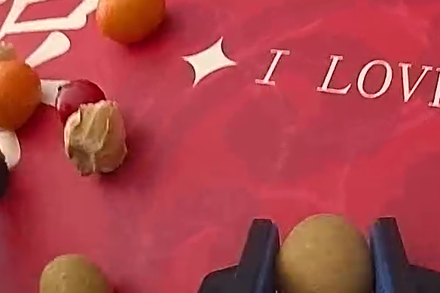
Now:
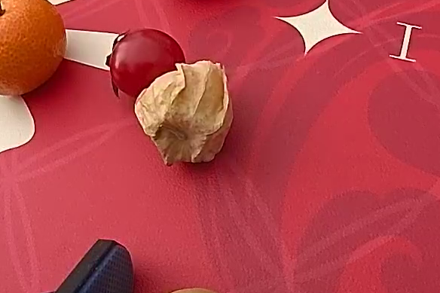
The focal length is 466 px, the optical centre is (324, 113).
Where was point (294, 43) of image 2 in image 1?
[189, 77]
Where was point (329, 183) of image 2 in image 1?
[184, 186]
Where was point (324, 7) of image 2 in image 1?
[217, 43]
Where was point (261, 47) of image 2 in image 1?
[165, 83]
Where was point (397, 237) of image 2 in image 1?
[221, 228]
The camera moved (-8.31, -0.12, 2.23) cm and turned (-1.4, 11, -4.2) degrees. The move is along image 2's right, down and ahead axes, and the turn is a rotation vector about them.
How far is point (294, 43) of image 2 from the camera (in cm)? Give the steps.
Same point in image 1: (189, 77)
Lens distortion: small
Corrected for the turn = (189, 77) rotated by (1.4, -11, 4.2) degrees = (88, 48)
Shift in x = 88 - 294 = -206 px
Pixels from centre = 88 - 324 = -236 px
Depth = (focal length * move right - pixels from centre * move ahead) / shift = (466 * (-8.31) - (-236) * 2.23) / (-206) = (-3872.46 - (-526.28)) / (-206) = -3346.18 / (-206) = 16.2 cm
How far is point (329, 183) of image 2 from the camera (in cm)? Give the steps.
Same point in image 1: (184, 186)
Lens distortion: too large to triangulate
Depth by eye ~ 12.7 cm
